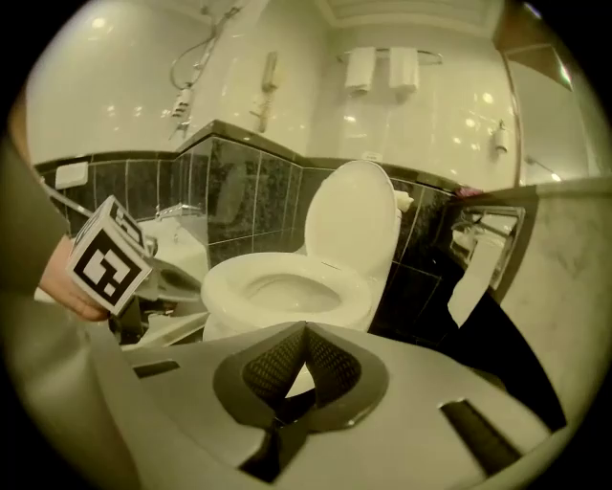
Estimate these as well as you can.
> how much farther is the spot at pixel (316, 175) compared to the spot at pixel (341, 142)
I need it in cm.
13.3 cm
> How much distance separates the camera from the spot at pixel (246, 167) in cm?
54.2 cm
> please estimate depth for the spot at pixel (200, 298)
I need it in cm.
17.5 cm
> Which is at less depth: the spot at pixel (189, 278) or the spot at pixel (361, 263)?
The spot at pixel (189, 278)
> the depth at the spot at pixel (229, 181) in cm?
50.3 cm
> Estimate the distance that separates the spot at pixel (341, 142) and the spot at pixel (316, 175). I need it in cm.
24.5 cm
